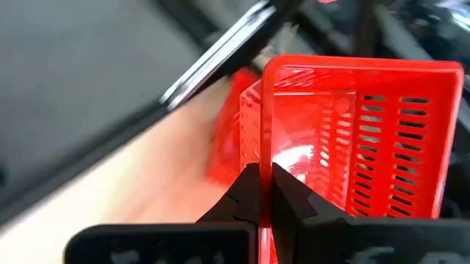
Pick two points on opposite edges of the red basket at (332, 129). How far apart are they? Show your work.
Actual span ≈ 17.8 cm
Opposite edges: (216, 130), (451, 141)
Span in pixels = √((451 − 216)² + (141 − 130)²) = 235 px
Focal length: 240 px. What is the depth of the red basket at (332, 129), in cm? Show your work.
Distance from the camera = focal length × actual span ÷ span in pixels = 240 × 17.8 ÷ 235 = 18.2 cm
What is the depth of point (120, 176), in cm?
18.4
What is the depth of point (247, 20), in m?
0.263
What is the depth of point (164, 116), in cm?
23.8
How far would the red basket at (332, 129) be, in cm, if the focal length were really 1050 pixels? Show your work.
Distance from the camera = focal length × actual span ÷ span in pixels = 1050 × 17.8 ÷ 235 = 79.5 cm
